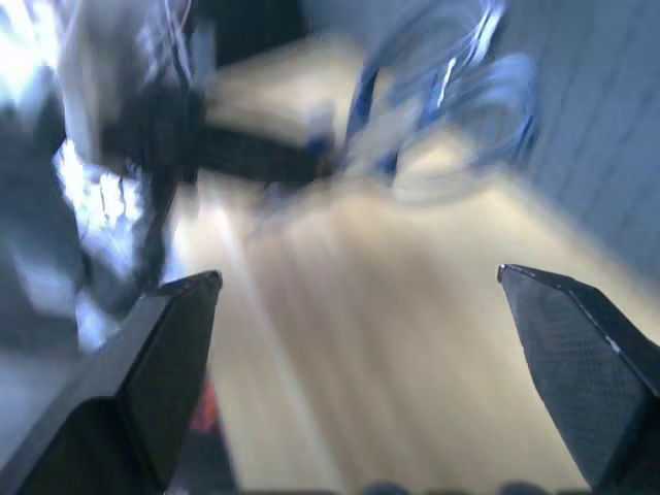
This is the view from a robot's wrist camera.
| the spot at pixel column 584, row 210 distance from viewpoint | 0.287 m. |
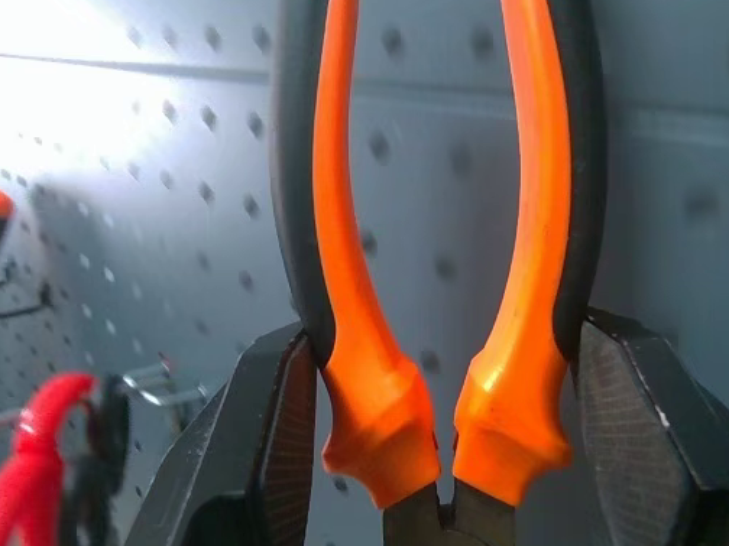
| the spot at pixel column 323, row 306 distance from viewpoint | 0.086 m. |
